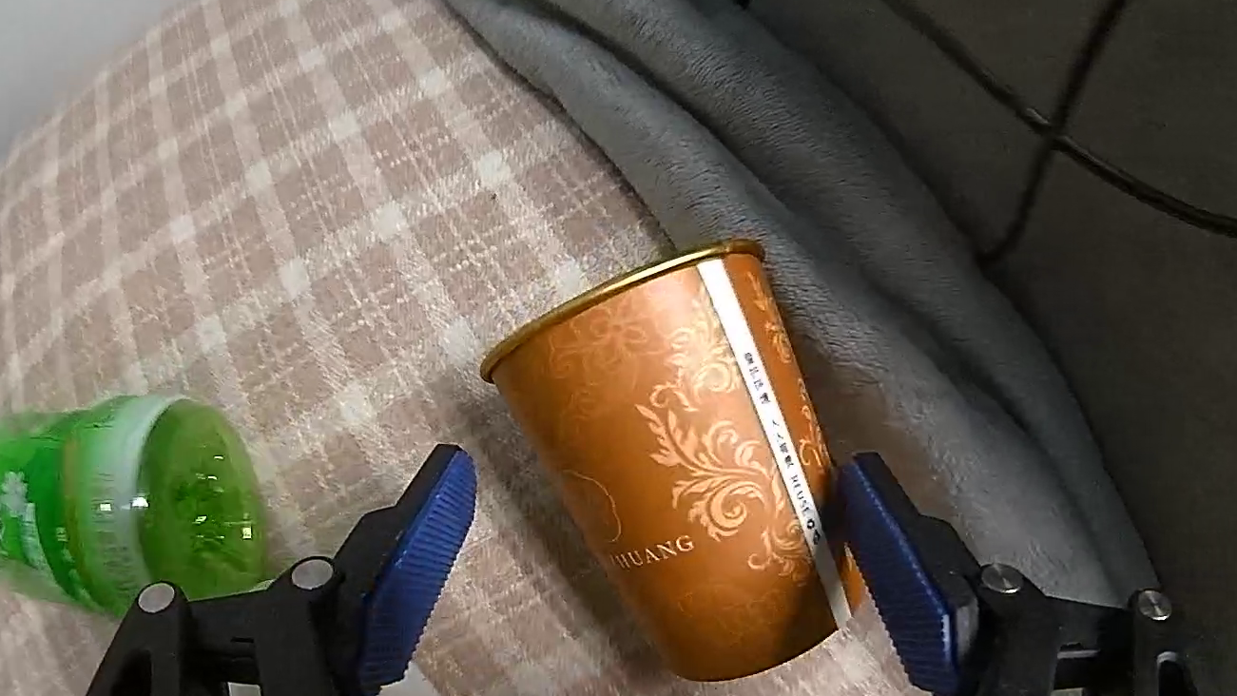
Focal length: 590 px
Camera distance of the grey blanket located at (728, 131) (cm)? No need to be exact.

16

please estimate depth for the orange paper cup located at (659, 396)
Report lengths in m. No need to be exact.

0.10

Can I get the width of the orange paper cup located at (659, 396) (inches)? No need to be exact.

2

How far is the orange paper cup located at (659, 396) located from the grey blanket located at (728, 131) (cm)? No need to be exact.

9

